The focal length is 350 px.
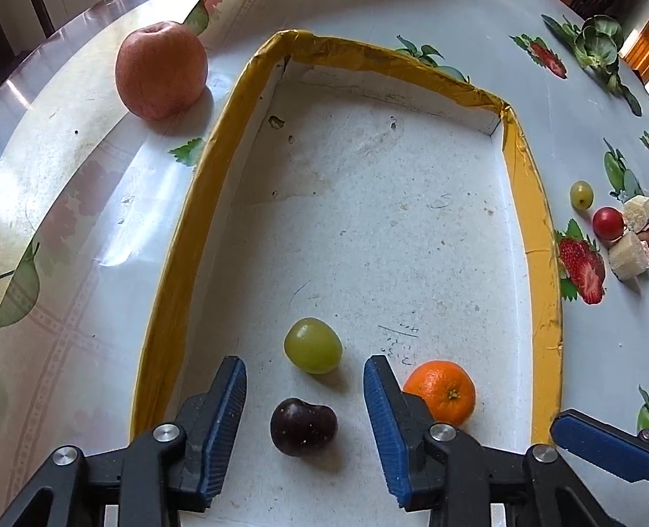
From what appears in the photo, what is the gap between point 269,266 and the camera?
0.185m

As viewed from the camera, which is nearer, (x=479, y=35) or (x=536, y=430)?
(x=536, y=430)

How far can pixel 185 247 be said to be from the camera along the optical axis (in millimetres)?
142

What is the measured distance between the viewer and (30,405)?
122mm

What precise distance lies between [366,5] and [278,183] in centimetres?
23.4

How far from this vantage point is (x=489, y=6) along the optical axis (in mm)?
311

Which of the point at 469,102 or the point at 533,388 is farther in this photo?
the point at 469,102

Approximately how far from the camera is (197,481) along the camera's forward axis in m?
0.064

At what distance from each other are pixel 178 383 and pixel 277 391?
0.047 m

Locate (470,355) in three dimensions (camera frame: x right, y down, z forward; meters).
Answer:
(0.081, 0.050, 0.180)

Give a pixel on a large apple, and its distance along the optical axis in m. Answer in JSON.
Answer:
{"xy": [161, 69], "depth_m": 0.186}

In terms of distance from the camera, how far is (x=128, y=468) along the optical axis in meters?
0.059

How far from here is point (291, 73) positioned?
23.3 cm

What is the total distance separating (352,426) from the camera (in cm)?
15.7

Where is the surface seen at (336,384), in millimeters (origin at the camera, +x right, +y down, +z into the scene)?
(6, 59, 165)

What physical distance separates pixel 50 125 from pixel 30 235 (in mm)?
128

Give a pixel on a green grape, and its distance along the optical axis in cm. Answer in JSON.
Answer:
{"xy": [313, 346], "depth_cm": 15.1}

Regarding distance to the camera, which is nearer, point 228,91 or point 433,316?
point 433,316

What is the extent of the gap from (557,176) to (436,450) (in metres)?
0.291

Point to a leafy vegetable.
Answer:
[596,44]

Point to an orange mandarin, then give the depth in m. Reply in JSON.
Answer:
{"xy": [440, 392], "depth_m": 0.141}
